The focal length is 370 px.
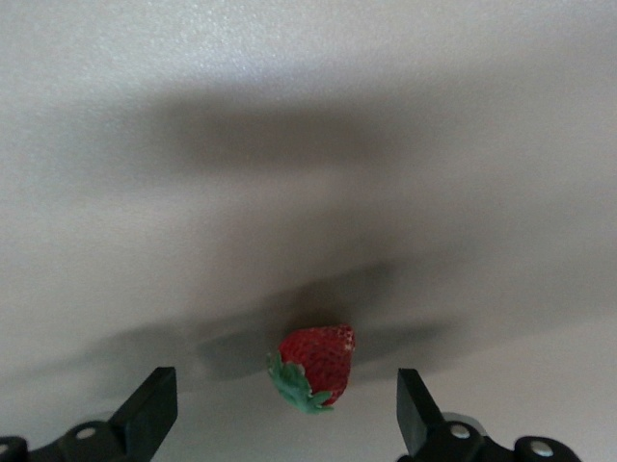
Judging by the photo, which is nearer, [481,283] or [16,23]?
[16,23]

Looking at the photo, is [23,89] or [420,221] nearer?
[23,89]

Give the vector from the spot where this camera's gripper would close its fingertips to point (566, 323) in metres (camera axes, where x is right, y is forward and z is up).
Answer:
(0.126, 0.004, 0.022)

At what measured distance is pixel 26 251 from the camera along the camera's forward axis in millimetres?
124

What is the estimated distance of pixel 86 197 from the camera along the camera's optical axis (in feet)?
0.396

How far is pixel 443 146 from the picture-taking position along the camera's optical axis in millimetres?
131

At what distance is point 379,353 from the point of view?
0.522 ft

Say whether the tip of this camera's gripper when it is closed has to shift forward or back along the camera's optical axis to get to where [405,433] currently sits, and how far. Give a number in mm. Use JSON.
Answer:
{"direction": "back", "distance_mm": 29}

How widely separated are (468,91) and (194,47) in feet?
0.294

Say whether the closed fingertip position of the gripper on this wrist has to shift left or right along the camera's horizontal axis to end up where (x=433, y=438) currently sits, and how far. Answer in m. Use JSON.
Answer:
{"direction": "right", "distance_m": 0.044}

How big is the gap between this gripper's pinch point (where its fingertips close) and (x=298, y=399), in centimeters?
3.0

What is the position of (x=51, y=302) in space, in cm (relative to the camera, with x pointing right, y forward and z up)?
(-9.2, 13.1, -2.4)

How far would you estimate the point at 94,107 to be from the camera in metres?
0.112

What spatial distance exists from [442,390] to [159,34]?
0.586 ft

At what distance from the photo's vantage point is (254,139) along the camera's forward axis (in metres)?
0.122

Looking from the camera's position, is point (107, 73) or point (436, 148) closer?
point (107, 73)

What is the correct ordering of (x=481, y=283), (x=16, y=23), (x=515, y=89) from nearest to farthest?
1. (x=16, y=23)
2. (x=515, y=89)
3. (x=481, y=283)

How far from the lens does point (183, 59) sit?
0.364ft

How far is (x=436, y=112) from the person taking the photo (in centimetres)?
12.7

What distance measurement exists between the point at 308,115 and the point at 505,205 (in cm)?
8.3

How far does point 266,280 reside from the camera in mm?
140

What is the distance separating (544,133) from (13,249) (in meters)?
0.189

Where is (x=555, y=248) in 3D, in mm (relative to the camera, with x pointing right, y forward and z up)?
(101, 153, -6)

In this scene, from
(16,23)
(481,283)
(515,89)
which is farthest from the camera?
(481,283)

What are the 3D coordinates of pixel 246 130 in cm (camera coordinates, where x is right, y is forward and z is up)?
(-2.1, 12.0, 3.4)

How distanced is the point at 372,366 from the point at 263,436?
0.059 meters
